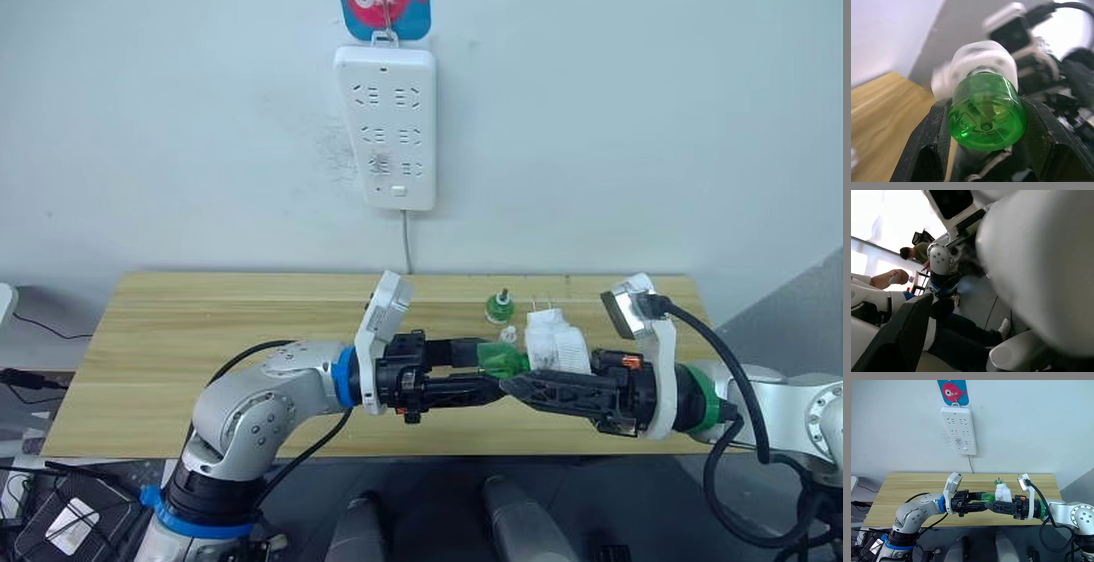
Query: Taking 0.1 meters as the threshold, is the surface at 1015,103 beyond it from the camera?
A. Yes
B. No
Result: B. No
Query: What's the depth to the surface at 982,63?
A. 0.11 meters
B. 0.19 meters
C. 0.06 meters
D. 0.04 meters
Result: A. 0.11 meters
Query: farther from camera: the surface at 1070,134 or the surface at 1022,100?
A. the surface at 1070,134
B. the surface at 1022,100
Result: B. the surface at 1022,100
Query: Taking 0.046 meters as the threshold, is the surface at 921,136 beyond it from the camera?
A. Yes
B. No
Result: A. Yes
Query: When you look at this picture and think about how far things are from the camera, which would you say is nearer, the surface at 925,37 or the surface at 1017,137?
A. the surface at 1017,137
B. the surface at 925,37
Result: A. the surface at 1017,137
Query: Kindly provide the distance between the surface at 1017,137 and the surface at 982,63.
A. 0.06 meters
B. 0.22 meters
C. 0.03 meters
D. 0.11 meters
Result: A. 0.06 meters
